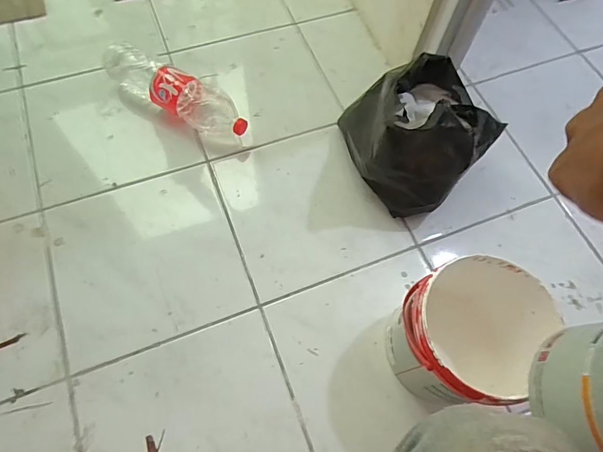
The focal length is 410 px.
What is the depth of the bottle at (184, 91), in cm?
77.2
